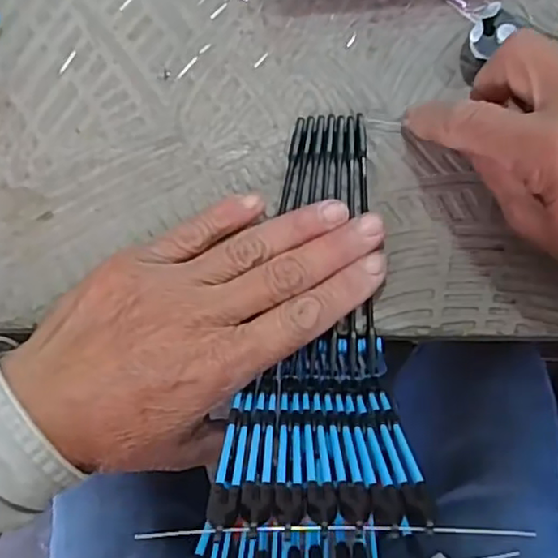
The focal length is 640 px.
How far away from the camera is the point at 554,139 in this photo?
0.713 ft

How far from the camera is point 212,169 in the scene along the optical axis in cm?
28.8

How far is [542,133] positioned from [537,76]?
0.104 ft

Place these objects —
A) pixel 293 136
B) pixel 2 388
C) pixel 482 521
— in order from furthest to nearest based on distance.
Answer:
pixel 482 521, pixel 293 136, pixel 2 388

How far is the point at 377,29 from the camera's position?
11.78 inches

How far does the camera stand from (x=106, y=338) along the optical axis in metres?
0.245

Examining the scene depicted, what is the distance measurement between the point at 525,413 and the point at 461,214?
247mm

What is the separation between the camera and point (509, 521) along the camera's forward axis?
44.9cm

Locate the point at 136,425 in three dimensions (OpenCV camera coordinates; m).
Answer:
(-0.054, 0.055, 0.243)

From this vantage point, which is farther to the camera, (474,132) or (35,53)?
(35,53)

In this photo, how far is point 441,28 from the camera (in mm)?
300

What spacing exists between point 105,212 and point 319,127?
4.04 inches

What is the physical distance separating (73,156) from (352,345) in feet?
0.490

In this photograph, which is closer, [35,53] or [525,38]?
[525,38]

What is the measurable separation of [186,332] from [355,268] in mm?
74

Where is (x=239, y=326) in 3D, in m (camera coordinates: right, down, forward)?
(-0.016, 0.019, 0.256)

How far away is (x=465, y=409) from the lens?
466mm

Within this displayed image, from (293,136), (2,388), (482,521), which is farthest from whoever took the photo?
(482,521)

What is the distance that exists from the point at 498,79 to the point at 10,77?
213mm

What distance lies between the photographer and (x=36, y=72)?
29.2 centimetres

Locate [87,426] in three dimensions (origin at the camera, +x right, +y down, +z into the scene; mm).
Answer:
(-71, 54, 236)

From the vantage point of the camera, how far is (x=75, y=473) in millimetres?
235
